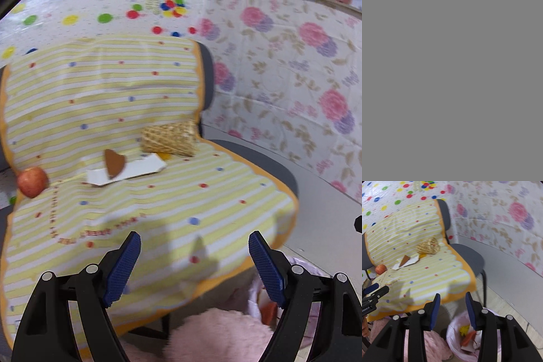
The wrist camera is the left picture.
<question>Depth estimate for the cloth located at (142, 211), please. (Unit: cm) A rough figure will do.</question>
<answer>25 cm.</answer>
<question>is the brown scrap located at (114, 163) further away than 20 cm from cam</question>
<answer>Yep.</answer>
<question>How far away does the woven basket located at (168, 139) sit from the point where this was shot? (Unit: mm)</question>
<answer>Its depth is about 406 mm.</answer>
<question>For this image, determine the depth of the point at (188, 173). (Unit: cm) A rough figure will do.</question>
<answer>Estimated at 36 cm.</answer>
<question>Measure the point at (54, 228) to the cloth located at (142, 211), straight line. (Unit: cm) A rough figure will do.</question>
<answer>15 cm</answer>
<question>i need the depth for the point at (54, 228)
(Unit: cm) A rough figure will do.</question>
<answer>Looks like 21 cm.</answer>
